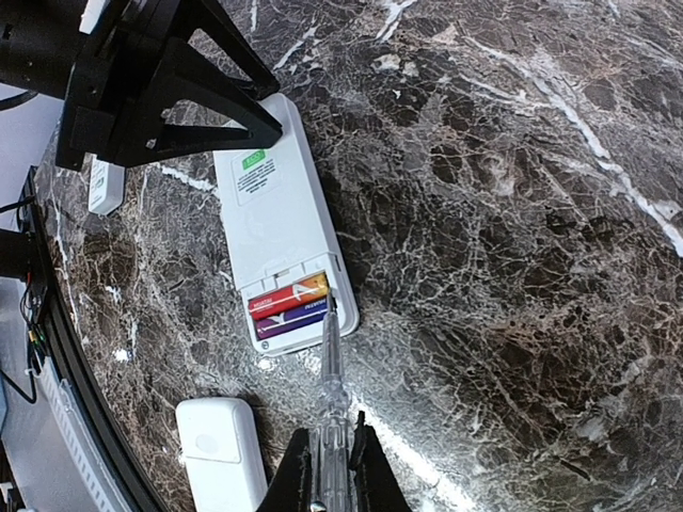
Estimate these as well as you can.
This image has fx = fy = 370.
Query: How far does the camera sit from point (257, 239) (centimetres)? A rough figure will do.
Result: 18
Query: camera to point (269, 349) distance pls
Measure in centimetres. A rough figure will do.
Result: 17
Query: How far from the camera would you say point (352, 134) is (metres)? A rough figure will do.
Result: 0.18
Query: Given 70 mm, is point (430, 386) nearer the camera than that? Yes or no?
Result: No.
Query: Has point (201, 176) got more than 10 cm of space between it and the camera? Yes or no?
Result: Yes.
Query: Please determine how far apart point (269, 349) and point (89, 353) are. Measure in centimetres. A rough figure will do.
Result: 23
